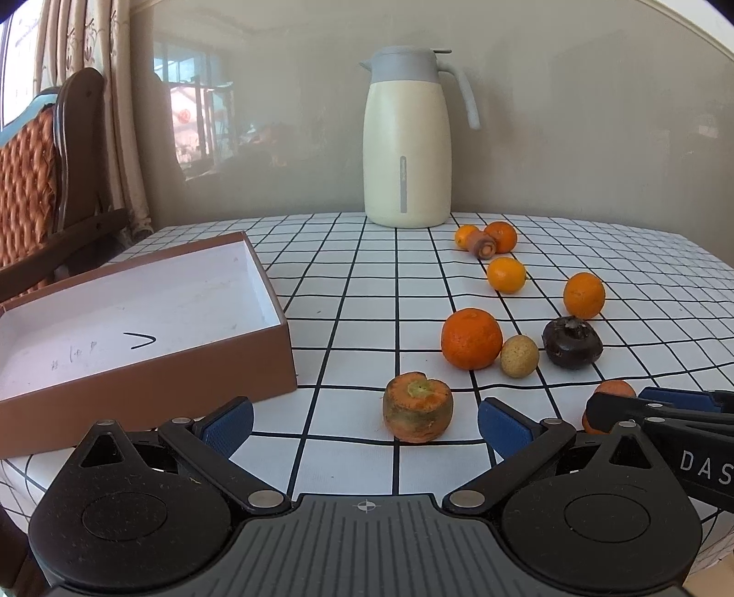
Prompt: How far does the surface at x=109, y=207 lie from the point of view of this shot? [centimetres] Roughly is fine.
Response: 56 cm.

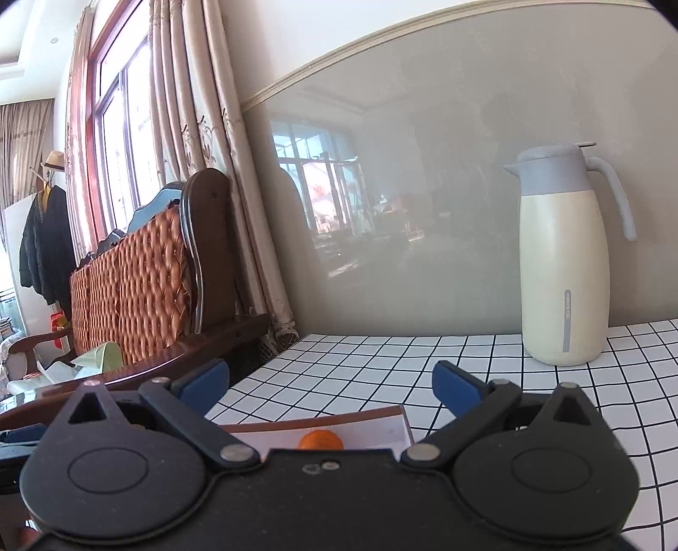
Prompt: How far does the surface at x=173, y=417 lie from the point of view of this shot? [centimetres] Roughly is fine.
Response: 7 cm.

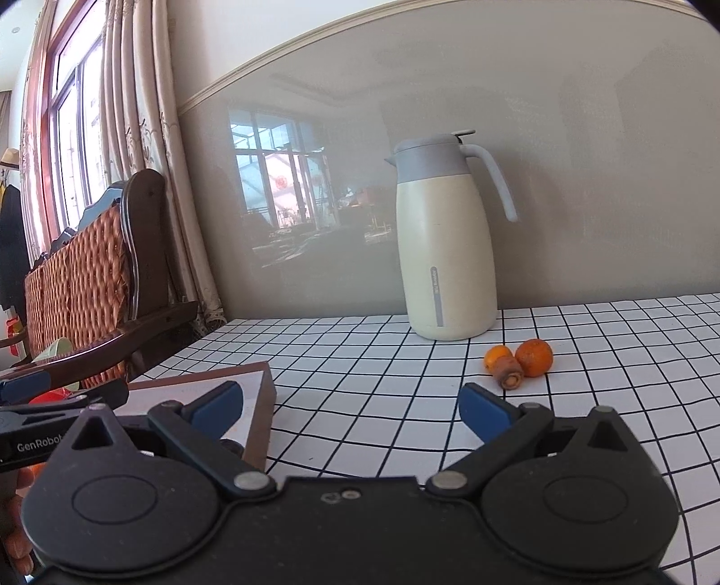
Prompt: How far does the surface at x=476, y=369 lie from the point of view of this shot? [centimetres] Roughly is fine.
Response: 36 cm.

